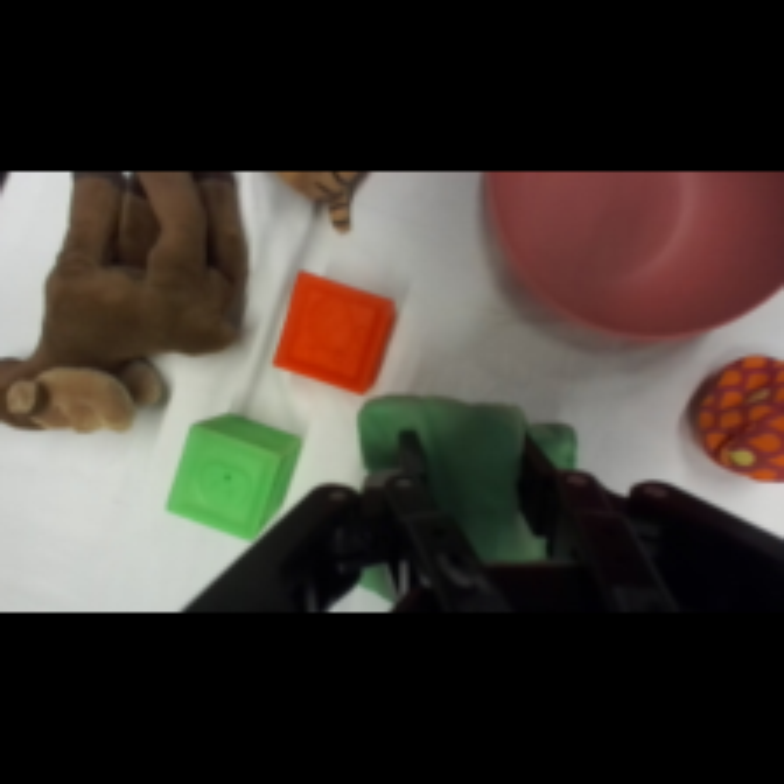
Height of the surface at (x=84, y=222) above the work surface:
3.5 centimeters.
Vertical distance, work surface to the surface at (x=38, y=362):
4.4 centimeters.
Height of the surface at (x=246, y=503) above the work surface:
4.9 centimeters.
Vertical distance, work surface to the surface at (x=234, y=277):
1.7 centimeters.
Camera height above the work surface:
29.1 centimeters.
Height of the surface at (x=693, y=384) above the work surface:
0.0 centimeters.
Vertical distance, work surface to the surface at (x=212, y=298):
3.9 centimeters.
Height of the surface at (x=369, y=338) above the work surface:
4.9 centimeters.
